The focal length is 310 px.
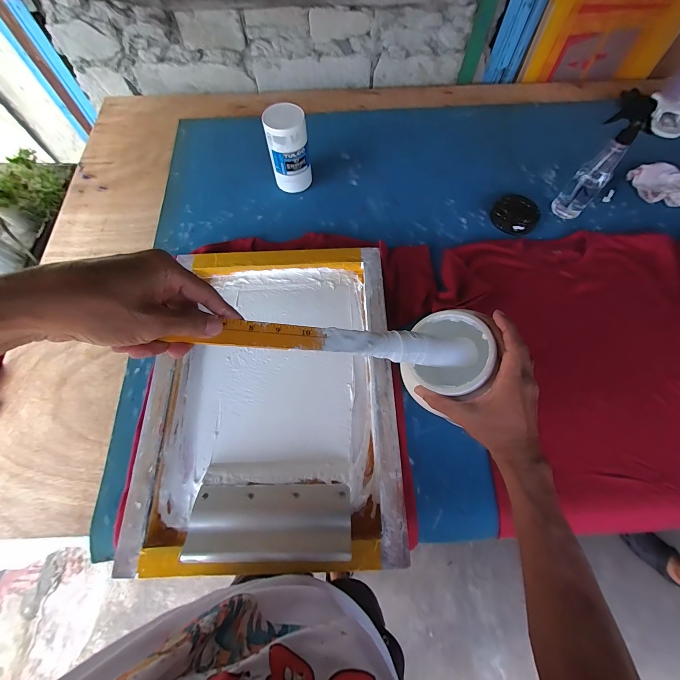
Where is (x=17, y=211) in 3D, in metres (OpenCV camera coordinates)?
(-0.863, -0.343, 0.839)

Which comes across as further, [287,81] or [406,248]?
[287,81]

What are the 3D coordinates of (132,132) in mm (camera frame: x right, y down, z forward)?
(-619, -619, 936)

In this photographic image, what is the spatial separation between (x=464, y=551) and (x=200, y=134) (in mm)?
1849

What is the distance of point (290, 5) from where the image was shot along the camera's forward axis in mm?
944

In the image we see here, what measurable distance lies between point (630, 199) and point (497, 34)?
721 mm

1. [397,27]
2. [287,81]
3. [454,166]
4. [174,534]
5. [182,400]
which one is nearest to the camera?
[174,534]

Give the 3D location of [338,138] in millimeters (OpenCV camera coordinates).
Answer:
(-4, -577, 896)

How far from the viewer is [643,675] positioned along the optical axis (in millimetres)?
1155

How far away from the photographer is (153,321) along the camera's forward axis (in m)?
0.225

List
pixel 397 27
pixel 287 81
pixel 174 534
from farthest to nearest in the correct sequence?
pixel 287 81 → pixel 397 27 → pixel 174 534

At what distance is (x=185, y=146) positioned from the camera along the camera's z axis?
3.047 ft

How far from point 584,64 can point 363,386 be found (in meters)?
1.342

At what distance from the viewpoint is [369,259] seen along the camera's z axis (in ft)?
2.294

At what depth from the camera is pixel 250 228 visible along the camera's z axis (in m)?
0.788

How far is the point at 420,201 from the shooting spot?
0.840 m

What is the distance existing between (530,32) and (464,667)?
2.252m

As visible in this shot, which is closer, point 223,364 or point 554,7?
point 223,364

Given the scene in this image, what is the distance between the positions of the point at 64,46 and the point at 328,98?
2.815ft

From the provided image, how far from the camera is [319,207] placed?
0.812 metres

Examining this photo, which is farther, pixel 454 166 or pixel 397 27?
pixel 397 27

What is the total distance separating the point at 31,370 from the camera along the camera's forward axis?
0.660 metres

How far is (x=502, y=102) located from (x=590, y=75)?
1.219 feet
